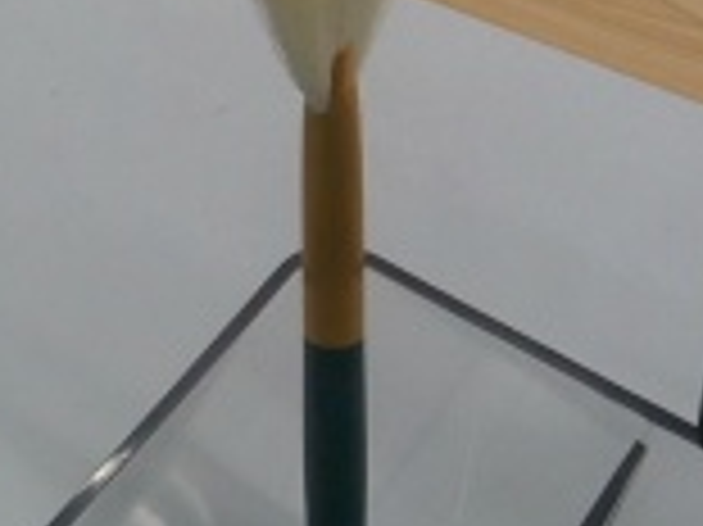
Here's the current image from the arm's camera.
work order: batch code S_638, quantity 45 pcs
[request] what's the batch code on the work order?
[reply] the batch code is S_638.
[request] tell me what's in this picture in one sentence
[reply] a brush with pale bristles and a tan and dark green handle stands upright in front of a clear, dark-rimmed container on a light grey surface, with some wood in the top right corner.
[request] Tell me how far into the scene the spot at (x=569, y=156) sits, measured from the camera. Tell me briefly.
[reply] 26.7 centimeters.
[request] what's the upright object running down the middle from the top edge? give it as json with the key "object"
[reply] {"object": "brush"}
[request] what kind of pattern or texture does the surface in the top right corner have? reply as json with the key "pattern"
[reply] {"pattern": "wood grain"}
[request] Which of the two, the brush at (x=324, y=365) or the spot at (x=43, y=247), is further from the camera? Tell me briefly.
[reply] The spot at (x=43, y=247), by depth.
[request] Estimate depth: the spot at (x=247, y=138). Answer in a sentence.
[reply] That's 27.2 centimeters.
